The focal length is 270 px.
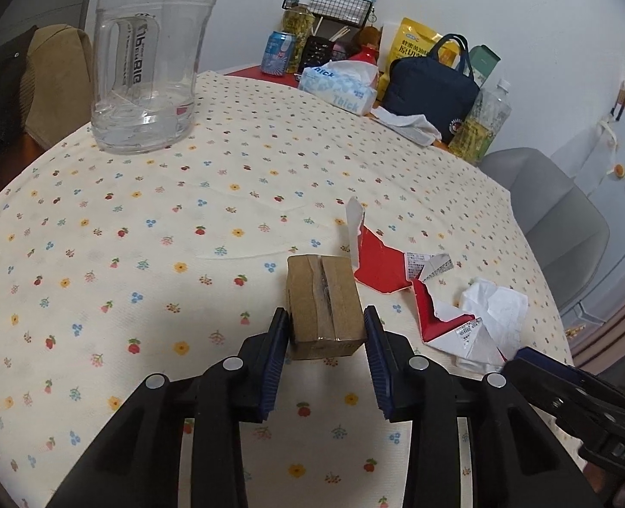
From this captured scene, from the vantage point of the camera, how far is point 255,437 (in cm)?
9.7

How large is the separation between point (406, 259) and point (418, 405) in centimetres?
15.5

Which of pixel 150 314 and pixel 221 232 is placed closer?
pixel 150 314

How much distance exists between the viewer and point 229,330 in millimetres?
129

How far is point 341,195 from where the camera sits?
0.241 meters

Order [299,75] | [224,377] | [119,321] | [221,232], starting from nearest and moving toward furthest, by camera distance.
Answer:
1. [224,377]
2. [119,321]
3. [221,232]
4. [299,75]

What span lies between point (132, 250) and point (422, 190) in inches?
12.31

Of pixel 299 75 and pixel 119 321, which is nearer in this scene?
pixel 119 321

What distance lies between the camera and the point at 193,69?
0.197m

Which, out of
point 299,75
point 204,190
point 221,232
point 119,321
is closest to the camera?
point 119,321

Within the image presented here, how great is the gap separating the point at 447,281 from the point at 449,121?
0.507 metres

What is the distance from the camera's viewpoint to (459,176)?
0.414 meters

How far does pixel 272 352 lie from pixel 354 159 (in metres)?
0.263

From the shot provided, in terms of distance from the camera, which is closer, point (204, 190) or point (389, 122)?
point (204, 190)

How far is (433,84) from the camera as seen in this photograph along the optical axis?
47.1 cm

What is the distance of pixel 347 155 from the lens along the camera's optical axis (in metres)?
0.300

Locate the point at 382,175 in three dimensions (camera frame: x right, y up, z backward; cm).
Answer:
(8.2, 9.2, -29.4)

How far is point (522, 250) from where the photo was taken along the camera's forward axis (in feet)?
1.051

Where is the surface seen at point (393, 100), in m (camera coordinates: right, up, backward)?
(0.189, 0.365, -0.533)

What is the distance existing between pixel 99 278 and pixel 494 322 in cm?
28.5

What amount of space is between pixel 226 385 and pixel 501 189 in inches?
24.70

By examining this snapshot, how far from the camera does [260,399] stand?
0.218 feet

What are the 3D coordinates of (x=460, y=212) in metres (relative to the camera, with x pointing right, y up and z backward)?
(0.197, 0.055, -0.311)
